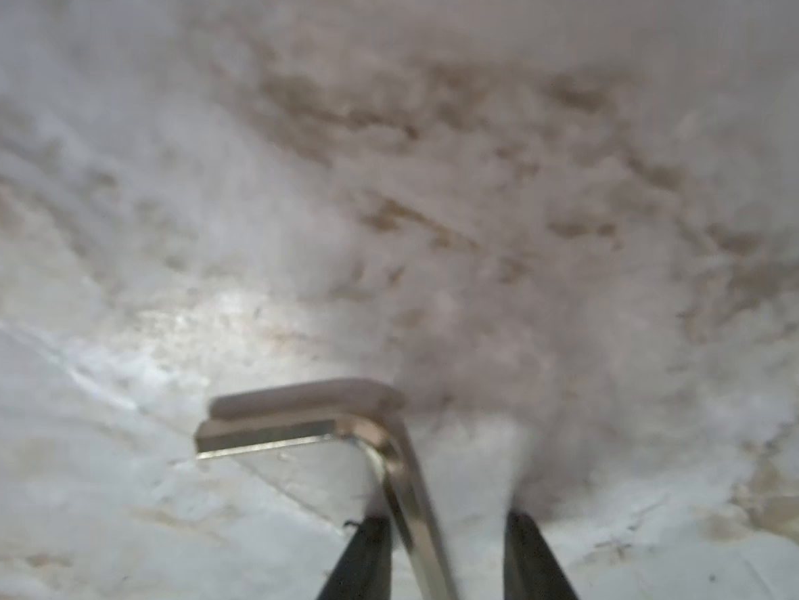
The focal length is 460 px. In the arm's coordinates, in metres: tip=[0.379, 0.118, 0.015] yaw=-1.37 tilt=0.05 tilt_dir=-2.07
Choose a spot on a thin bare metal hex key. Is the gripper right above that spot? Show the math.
Thin bare metal hex key: pixel (398, 477)
Spot straight below the gripper: (451, 533)
Error right in the image: about -0.010 m
Error up in the image: about 0.019 m
Image right, in the arm's axes = (cos(yaw), sin(yaw)) = (cos(-1.37), sin(-1.37)) = (0.199, -0.980)
Image up, in the arm's axes = (-sin(yaw), cos(yaw)) = (0.980, 0.199)
Move = error right * image right + error up * image up = -0.010 * (0.199, -0.980) + 0.019 * (0.980, 0.199) = (0.017, 0.014) m
New position = tip + move = (0.379, 0.118) + (0.017, 0.014) = (0.396, 0.132) m
Distance to move = sqrt(0.017^2 + 0.014^2) = 0.022 m
Lined up (within 0.02 m)? 0.022 >= 0.02, so no
